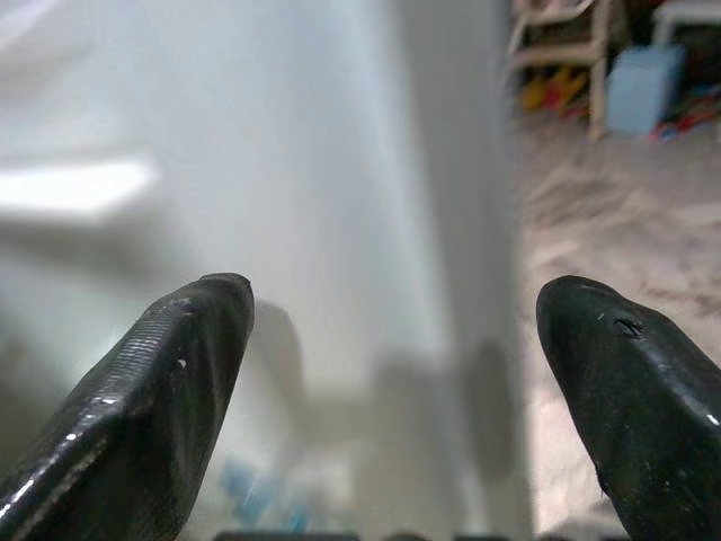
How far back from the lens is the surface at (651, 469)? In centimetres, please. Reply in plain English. The distance between the lens and the surface at (651, 469) is 6.5 centimeters.
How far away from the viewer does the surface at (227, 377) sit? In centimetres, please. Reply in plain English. The surface at (227, 377) sits 8.6 centimeters from the camera.
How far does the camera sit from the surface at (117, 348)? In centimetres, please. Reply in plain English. Looking through the camera, the surface at (117, 348) is about 6.4 centimeters away.
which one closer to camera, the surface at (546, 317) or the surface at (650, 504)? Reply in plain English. Between the surface at (546, 317) and the surface at (650, 504), the lens is nearest to the surface at (650, 504).
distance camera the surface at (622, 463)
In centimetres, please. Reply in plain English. In this image, the depth of the surface at (622, 463) is roughly 7.2 centimeters.
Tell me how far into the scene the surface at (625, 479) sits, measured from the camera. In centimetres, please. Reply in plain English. The z-distance from the camera to the surface at (625, 479) is 7.1 centimeters.
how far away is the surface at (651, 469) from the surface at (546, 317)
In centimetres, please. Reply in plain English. The surface at (546, 317) and the surface at (651, 469) sit about 3.6 centimeters from each other.
